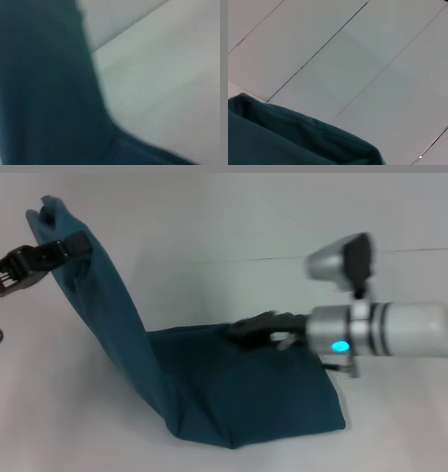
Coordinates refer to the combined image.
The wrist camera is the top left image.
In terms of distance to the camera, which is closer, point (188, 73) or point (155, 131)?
point (155, 131)

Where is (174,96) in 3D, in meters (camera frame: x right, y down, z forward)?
(0.118, 0.025, 0.395)

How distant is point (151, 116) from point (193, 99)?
3.14 inches

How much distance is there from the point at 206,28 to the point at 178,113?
13.49 inches

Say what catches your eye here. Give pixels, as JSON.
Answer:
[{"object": "shirt", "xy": [45, 89]}]

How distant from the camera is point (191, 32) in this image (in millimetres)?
602

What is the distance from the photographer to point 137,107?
0.41m

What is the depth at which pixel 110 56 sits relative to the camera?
27.51 inches

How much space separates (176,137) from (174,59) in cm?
24.7

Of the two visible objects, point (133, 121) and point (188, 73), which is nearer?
point (133, 121)

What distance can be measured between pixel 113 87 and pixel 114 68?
10.3 cm

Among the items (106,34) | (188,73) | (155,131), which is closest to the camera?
(155,131)

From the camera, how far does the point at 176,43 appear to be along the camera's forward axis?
58.1 cm

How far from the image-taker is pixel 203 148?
0.28 m

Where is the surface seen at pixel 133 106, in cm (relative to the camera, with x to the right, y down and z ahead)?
(4.4, 4.6, 41.8)

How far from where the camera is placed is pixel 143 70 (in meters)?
0.53

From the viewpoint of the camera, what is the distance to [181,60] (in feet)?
1.61

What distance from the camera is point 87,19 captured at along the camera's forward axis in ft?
2.54
